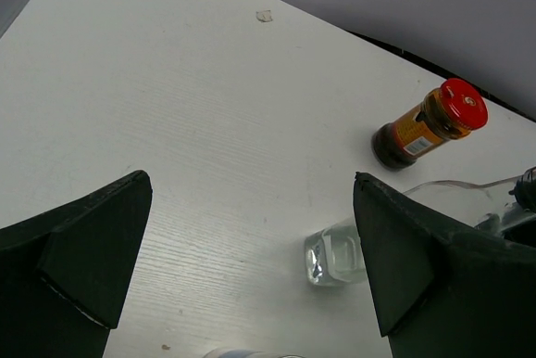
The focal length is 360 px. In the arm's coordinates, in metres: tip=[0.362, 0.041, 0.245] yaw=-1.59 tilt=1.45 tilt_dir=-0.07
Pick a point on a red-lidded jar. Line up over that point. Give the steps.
Red-lidded jar: pixel (452, 109)
Going straight down, the gripper lands at: (157, 278)
Error right in the image ≈ 0.267 m
Error up in the image ≈ 0.172 m
Image right, in the arm's axes = (cos(yaw), sin(yaw)) = (cos(-1.59), sin(-1.59)) = (-0.019, -1.000)
Image up, in the arm's axes = (-sin(yaw), cos(yaw)) = (1.000, -0.019)
Move = error right × image right + error up × image up = 0.267 × (-0.019, -1.000) + 0.172 × (1.000, -0.019) = (0.167, -0.270) m
Target = tip + move = (0.362, 0.041) + (0.167, -0.270) = (0.529, -0.229) m
Length of the move = √(0.167² + (-0.270)²) = 0.317 m
Lined up already (within 0.02 m)? 0.317 ≥ 0.02, so no
